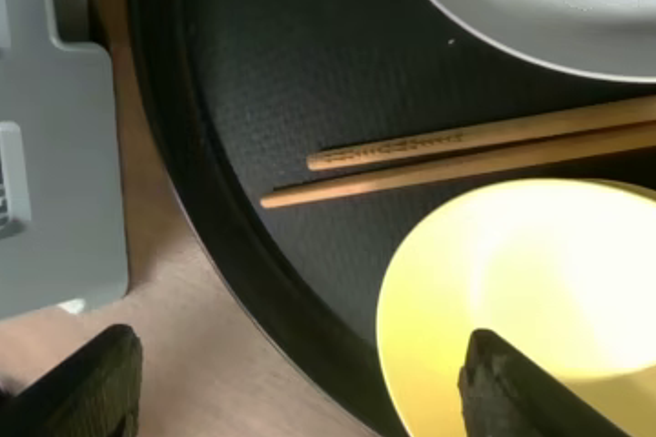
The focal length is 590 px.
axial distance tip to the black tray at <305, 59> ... 6.8in
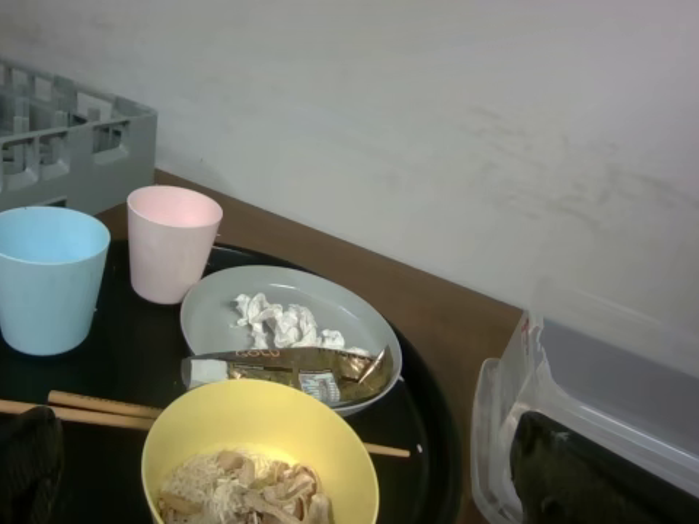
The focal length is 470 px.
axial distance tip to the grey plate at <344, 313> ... 12.5in
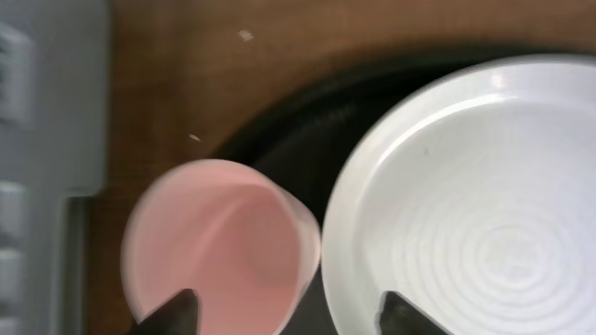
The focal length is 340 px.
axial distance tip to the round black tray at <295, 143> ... 5.2in
